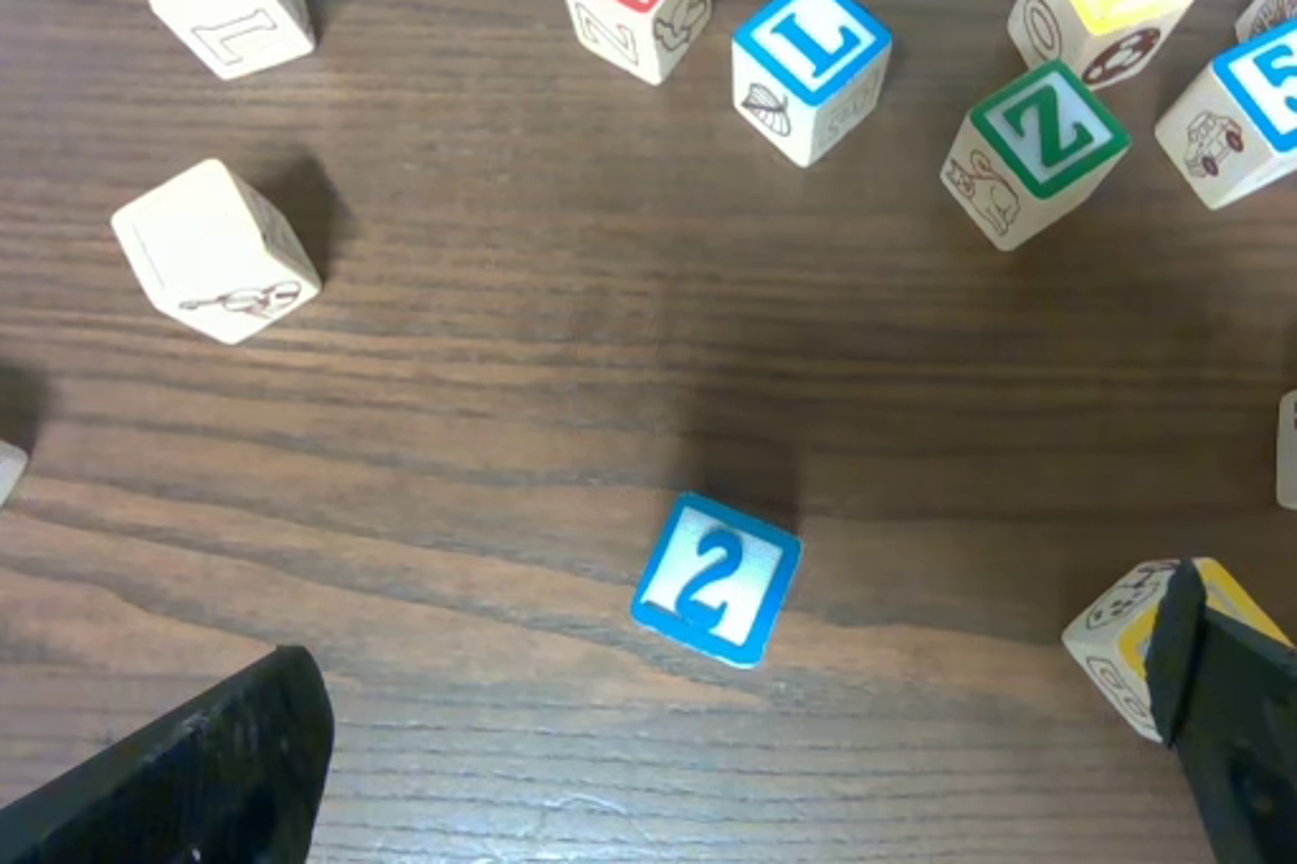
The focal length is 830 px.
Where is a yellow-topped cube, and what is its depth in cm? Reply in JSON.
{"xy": [1103, 1], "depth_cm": 21.0}
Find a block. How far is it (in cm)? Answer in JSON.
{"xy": [811, 51], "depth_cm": 20.6}
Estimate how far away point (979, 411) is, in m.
0.216
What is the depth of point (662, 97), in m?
0.239
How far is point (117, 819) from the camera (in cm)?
6.2
